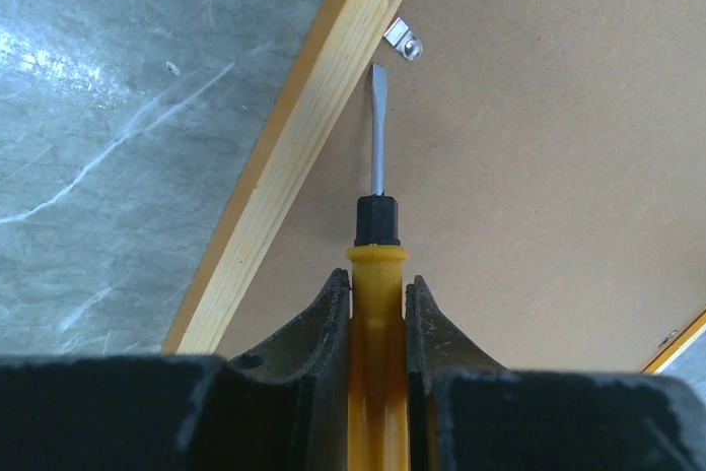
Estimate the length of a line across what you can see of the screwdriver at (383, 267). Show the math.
True size ~ 1.5 cm
Endpoints: (352, 267), (402, 267)
Size in the image = 402 - 352 = 50 px
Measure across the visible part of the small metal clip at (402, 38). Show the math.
True size ~ 1.4 cm
Endpoints: (390, 25), (419, 55)
Size in the image = sqrt((419 - 390)**2 + (55 - 25)**2) = 42 px
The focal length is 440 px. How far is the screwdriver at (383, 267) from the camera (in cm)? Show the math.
Depth = focal length * true size / size in the image = 440 * 1.5 / 50 = 13.2 cm
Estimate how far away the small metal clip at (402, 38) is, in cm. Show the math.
Depth = focal length * true size / size in the image = 440 * 1.4 / 42 = 14.7 cm
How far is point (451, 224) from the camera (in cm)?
20.4
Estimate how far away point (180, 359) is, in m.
0.035
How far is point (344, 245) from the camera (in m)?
0.197
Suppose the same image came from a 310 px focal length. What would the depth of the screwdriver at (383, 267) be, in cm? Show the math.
Depth = focal length * true size / size in the image = 310 * 1.5 / 50 = 9.3 cm
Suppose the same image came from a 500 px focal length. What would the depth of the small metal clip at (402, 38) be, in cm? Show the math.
Depth = focal length * true size / size in the image = 500 * 1.4 / 42 = 16.7 cm
